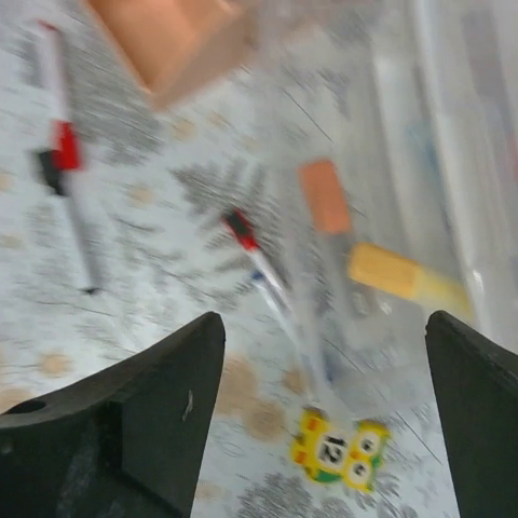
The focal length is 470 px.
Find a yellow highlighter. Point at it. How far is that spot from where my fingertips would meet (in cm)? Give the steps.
Where the fingertips would meet: pixel (324, 322), depth ≈ 14.9 cm
Yellow highlighter: pixel (387, 272), depth ≈ 27.1 cm
Ahead = object depth − fingertip depth = 27.1 − 14.9 = 12.2 cm
Right of the fingertips ≈ 3.6 cm
Down from the fingertips ≈ -1.4 cm
Straight-line distance = √(ahead² + right² + down²) = √(12.2² + 3.6² + (-1.4)²) = 12.8 cm
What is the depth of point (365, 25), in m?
0.333
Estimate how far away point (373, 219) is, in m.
0.376
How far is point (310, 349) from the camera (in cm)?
36.3
